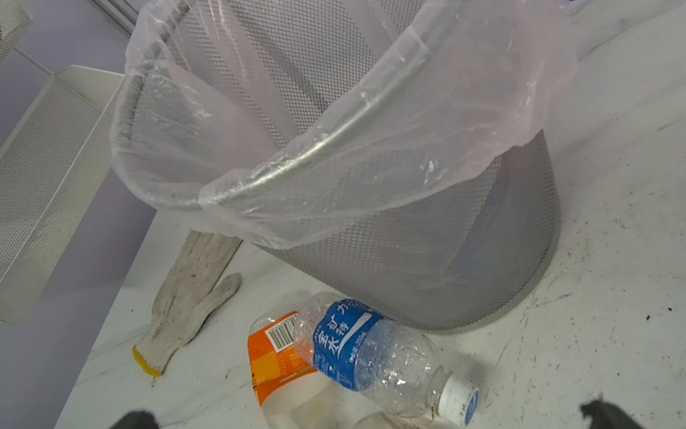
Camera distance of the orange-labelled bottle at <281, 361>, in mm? 458 mm
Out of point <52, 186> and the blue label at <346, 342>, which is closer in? the blue label at <346, 342>
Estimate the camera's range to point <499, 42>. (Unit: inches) 7.2 in
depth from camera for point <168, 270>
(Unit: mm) 700 mm
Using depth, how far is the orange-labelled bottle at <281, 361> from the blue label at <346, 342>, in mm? 104 mm
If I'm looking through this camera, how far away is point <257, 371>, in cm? 46.7 cm
